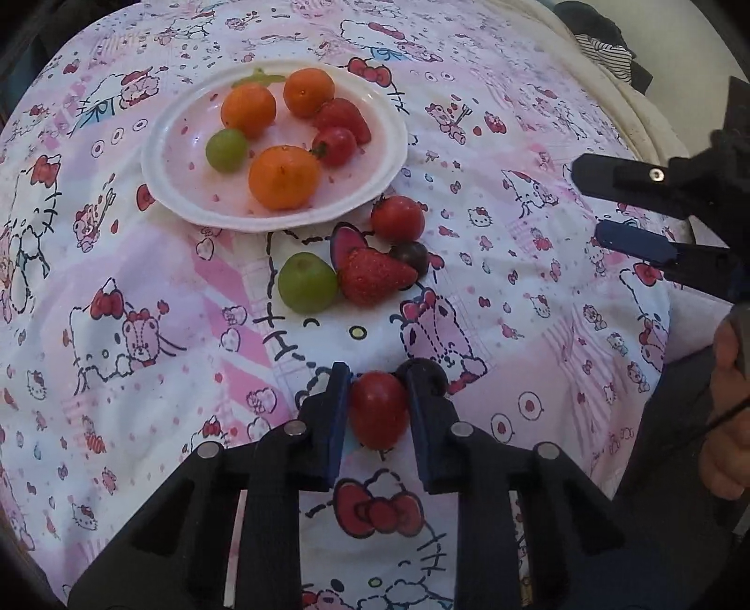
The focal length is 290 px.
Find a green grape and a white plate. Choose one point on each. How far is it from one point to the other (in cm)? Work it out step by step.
Green grape: at (306, 282), depth ≈ 13.8 cm
White plate: at (159, 164), depth ≈ 13.7 cm
Gap across the image ≈ 13.9 cm
Depth gap = 13.8 − 13.7 = 0.1 cm
Straight-line distance = √(gap across the image² + depth gap²) = √(13.9² + 0.1²) = 13.9 cm
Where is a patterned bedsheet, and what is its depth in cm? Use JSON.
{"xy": [140, 282], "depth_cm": 12.0}
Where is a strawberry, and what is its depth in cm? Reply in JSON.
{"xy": [372, 276], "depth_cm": 14.4}
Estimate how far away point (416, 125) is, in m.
0.22
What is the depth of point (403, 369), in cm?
14.1
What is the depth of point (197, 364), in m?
0.13
